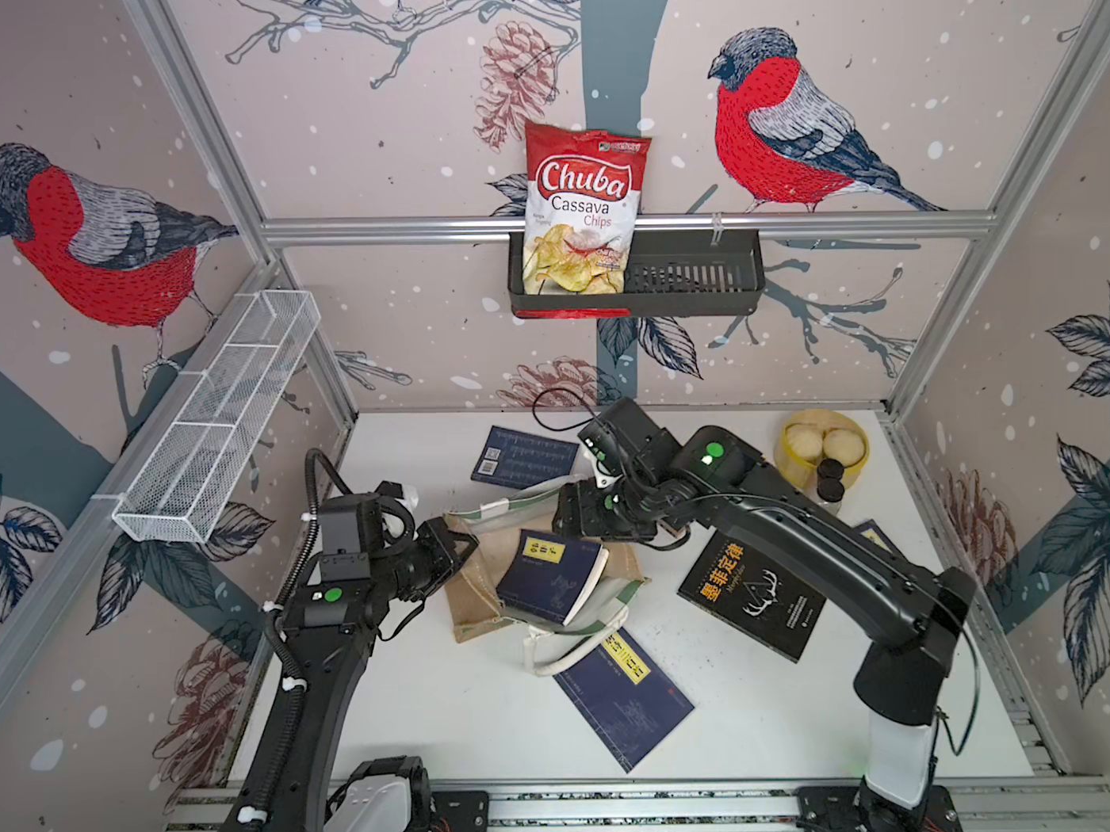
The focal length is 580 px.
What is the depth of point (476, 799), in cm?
75.9
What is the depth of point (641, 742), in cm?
80.3
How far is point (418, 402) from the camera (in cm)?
125.5
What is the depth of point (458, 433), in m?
1.23
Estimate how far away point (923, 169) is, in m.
0.90
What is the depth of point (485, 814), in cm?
74.8
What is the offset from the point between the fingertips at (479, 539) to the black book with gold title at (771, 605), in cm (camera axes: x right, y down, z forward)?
44.0, 12.6, 13.5
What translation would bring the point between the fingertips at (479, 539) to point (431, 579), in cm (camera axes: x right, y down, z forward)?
-3.9, 3.5, -9.4
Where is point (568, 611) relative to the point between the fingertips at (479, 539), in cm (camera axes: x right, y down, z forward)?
12.1, 10.8, 3.4
